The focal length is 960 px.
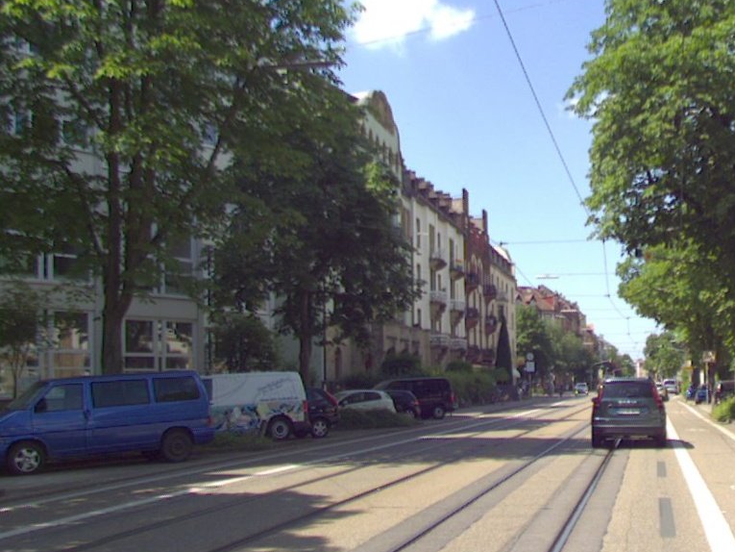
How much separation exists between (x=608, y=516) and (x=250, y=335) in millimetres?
32821

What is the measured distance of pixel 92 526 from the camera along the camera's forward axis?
1124cm

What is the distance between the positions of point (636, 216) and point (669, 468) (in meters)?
23.1

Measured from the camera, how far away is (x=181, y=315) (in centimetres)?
3941

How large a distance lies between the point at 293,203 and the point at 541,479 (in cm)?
1879

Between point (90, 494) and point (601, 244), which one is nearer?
point (90, 494)

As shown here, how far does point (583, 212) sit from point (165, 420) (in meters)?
20.6

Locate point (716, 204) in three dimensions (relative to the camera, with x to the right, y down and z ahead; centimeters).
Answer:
(1175, -241, 3126)

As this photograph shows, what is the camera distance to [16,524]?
1180cm

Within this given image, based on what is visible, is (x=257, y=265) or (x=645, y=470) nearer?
(x=645, y=470)

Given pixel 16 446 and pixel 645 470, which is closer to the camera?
pixel 645 470

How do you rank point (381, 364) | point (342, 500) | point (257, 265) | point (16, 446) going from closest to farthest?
point (342, 500) < point (16, 446) < point (257, 265) < point (381, 364)

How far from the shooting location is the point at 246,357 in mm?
43684

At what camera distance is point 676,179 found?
36050 millimetres

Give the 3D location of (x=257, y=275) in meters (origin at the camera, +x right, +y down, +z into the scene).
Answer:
(-3.52, 0.02, 32.86)

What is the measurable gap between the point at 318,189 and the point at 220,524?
24.9 m

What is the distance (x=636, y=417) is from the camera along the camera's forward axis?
20162 millimetres

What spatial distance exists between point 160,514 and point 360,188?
22140 millimetres

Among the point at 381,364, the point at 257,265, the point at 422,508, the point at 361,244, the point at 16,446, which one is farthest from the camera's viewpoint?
the point at 381,364

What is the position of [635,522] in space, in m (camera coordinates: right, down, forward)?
(2.89, 2.57, 9.91)

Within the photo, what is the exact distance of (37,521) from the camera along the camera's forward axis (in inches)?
483

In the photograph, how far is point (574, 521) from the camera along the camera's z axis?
10365 mm

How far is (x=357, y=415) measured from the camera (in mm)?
36781
